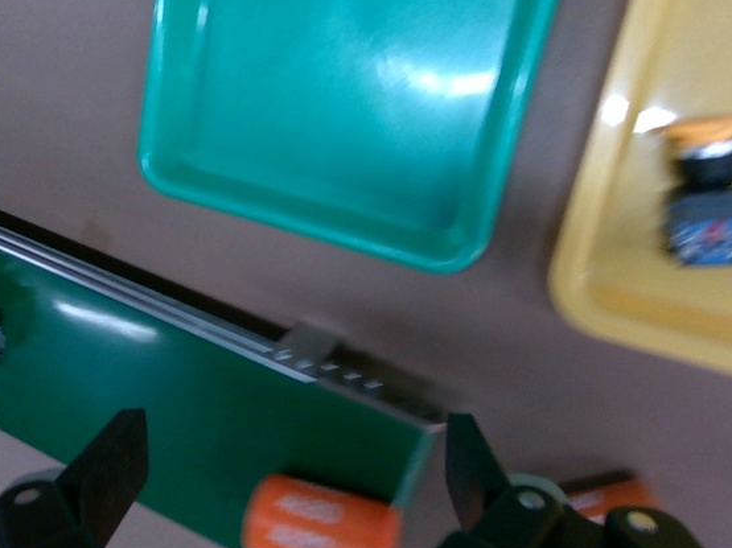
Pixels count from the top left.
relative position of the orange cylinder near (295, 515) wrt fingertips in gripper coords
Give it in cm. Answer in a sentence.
It needs 1.2 centimetres left, 12.5 centimetres down and 13.2 centimetres forward.
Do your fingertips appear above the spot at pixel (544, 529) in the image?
Yes.
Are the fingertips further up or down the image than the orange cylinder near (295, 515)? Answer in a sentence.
The fingertips are further up in the image.
